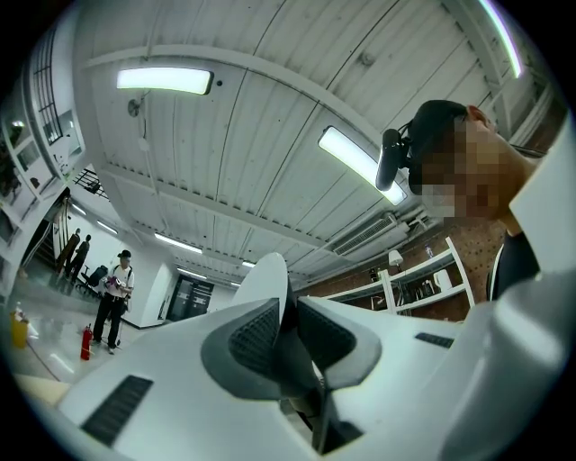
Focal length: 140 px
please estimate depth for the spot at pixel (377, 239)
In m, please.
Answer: Looks like 2.22 metres.
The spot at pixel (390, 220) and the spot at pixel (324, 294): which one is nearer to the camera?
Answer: The spot at pixel (390, 220), I think.
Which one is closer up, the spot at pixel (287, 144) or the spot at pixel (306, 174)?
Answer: The spot at pixel (287, 144) is in front.
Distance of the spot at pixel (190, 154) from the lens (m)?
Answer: Somewhere near 1.49 metres.
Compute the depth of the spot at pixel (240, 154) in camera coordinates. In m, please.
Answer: It's 1.53 metres away.
